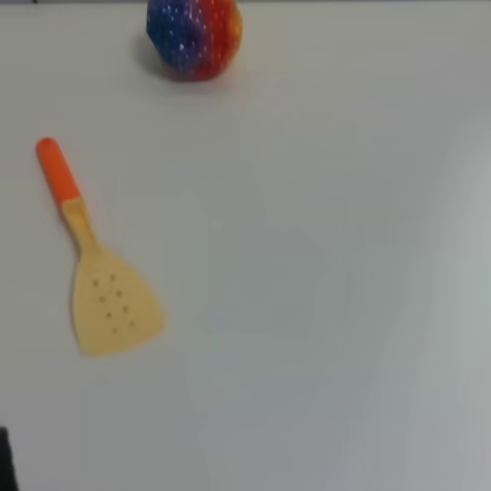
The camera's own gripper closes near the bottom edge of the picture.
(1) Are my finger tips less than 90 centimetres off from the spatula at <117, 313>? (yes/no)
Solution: Yes
